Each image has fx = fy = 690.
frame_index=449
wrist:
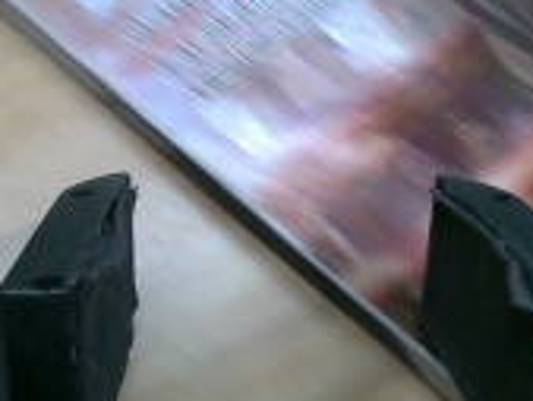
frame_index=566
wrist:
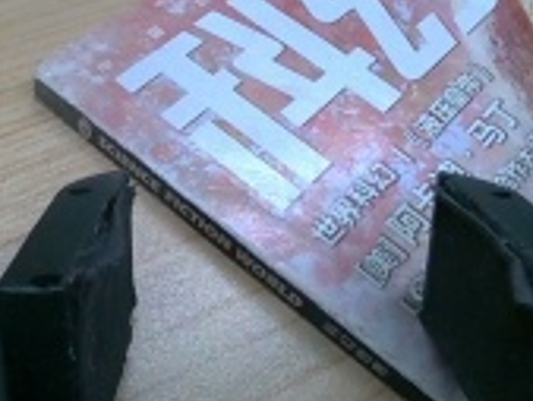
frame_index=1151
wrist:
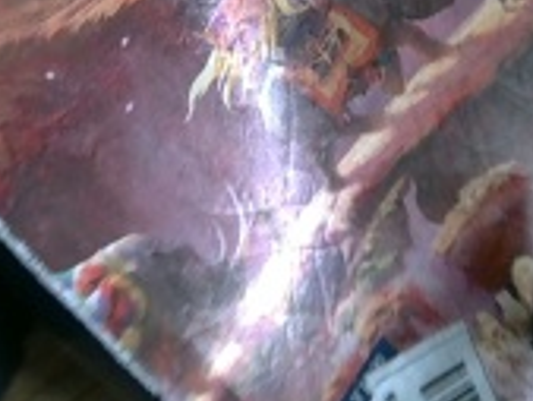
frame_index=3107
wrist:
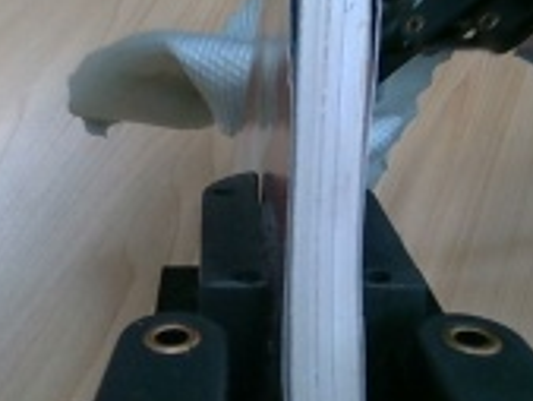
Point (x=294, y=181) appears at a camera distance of 72 millimetres.
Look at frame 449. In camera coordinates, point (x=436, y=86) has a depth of 135 millimetres.
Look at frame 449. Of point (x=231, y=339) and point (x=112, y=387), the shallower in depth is point (x=112, y=387).
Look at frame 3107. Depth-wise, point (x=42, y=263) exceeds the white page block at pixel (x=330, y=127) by 269 millimetres.
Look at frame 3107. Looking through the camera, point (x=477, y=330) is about 77 millimetres away.
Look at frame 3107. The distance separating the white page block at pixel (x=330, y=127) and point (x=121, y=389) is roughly 34 millimetres.
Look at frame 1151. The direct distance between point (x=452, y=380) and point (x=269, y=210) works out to 35 millimetres.
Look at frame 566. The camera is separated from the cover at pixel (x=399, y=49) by 144 millimetres.
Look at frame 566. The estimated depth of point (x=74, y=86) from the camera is 124 millimetres.
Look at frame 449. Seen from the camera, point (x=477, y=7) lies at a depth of 148 millimetres.
